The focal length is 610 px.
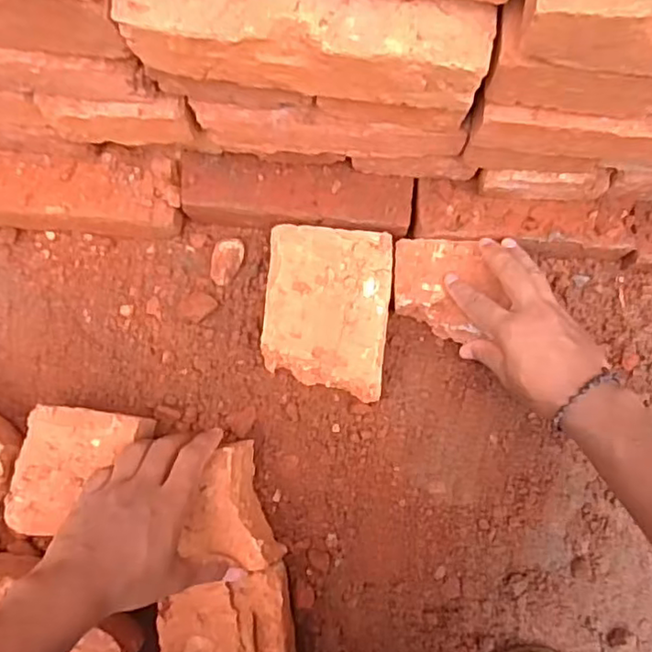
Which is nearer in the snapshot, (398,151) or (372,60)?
(372,60)

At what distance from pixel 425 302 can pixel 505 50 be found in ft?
0.745

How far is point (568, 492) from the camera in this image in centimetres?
53.9

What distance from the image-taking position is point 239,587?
496 mm

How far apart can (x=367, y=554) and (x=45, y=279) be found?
389 millimetres

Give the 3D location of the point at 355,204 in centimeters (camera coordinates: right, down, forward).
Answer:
(2.8, -10.1, 54.2)

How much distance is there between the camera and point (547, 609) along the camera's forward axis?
0.526 metres

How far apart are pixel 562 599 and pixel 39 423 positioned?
484 mm

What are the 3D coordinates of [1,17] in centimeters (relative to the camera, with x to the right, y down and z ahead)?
(-17.3, -16.4, 38.0)

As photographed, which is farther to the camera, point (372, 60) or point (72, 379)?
point (72, 379)

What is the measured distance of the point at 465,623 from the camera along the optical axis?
1.730 ft

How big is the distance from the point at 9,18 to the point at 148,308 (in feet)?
0.847

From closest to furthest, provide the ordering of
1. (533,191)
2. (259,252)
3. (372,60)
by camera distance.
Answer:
(372,60) < (533,191) < (259,252)

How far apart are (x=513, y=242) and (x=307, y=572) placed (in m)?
0.341

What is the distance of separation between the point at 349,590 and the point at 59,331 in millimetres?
358

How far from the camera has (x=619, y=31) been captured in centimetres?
29.9

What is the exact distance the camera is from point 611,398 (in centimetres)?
42.8

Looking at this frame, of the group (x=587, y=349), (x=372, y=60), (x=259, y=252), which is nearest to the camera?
(x=372, y=60)

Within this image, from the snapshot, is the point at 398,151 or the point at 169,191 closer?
the point at 398,151

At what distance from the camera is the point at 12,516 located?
51.4 cm

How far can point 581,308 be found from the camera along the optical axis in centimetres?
56.8

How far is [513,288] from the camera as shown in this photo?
0.478 m

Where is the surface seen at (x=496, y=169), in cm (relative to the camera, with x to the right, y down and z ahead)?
(13.7, -12.2, 49.1)
